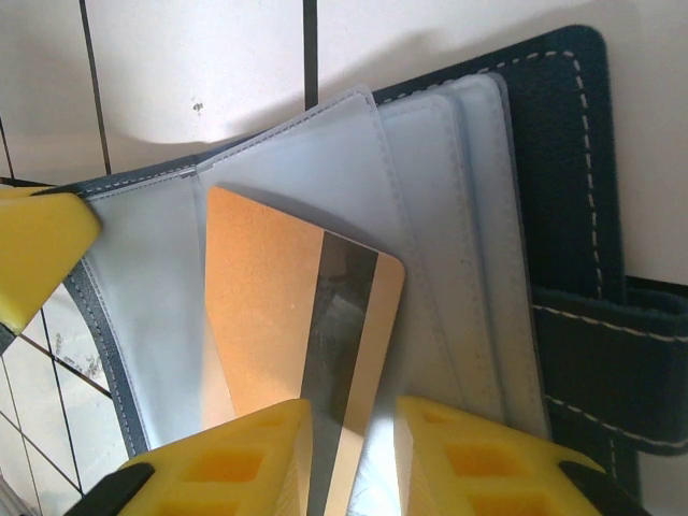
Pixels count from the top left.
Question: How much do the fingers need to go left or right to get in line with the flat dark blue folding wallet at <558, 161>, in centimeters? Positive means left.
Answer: -3.3

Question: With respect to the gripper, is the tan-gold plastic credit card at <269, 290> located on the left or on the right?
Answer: left

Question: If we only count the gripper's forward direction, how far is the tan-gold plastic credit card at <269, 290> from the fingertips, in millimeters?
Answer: 22

